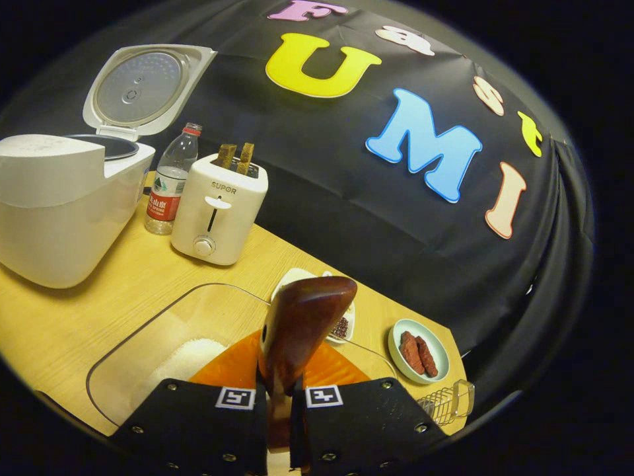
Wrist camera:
Pixel column 169, row 355 is how far from the camera, in cm? A rough figure will do.
=> 14
Does pixel column 380, row 366 or pixel column 189, row 328 sit farther from the camera?
=> pixel column 380, row 366
In terms of distance from the camera, does pixel column 150, row 297 exceed pixel column 267, row 358? (Y/N)
=> Y.
Which one is farther, camera-wise: pixel column 239, row 164 or pixel column 345, row 146?
=> pixel column 345, row 146
